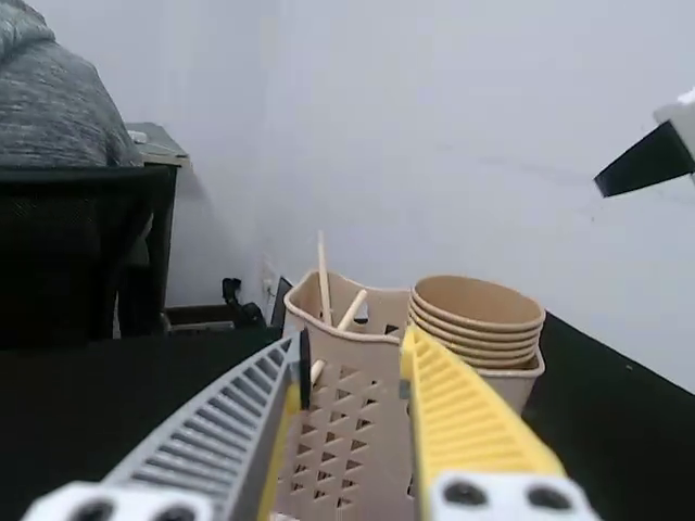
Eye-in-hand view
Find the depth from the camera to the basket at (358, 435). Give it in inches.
Roughly 11.4 in.
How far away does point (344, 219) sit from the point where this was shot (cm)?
It's about 132.3 cm away.
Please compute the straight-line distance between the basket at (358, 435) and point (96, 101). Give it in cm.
Around 58.7 cm.
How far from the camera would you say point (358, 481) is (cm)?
Maybe 30.0 cm.
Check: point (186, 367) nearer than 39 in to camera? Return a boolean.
True
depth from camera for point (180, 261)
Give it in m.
Its depth is about 1.880 m.
